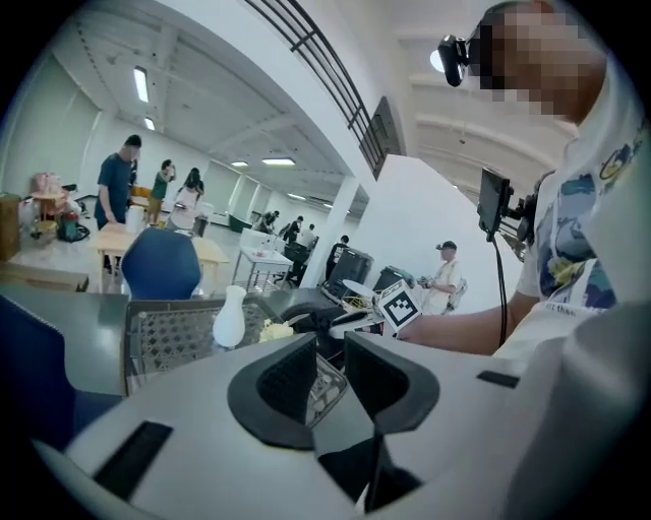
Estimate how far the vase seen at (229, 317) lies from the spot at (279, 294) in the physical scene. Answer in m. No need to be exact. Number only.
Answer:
2.3
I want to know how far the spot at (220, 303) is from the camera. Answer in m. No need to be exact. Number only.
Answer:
0.6
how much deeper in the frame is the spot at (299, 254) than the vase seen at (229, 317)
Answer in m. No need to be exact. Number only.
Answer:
3.0
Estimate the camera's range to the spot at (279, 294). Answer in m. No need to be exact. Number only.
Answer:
2.6
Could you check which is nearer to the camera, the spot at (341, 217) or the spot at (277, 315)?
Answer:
spot at (277, 315)
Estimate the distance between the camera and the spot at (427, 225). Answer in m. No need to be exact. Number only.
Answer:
3.0
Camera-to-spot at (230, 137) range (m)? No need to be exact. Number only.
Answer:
2.9
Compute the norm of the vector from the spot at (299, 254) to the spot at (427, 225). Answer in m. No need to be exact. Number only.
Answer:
2.9
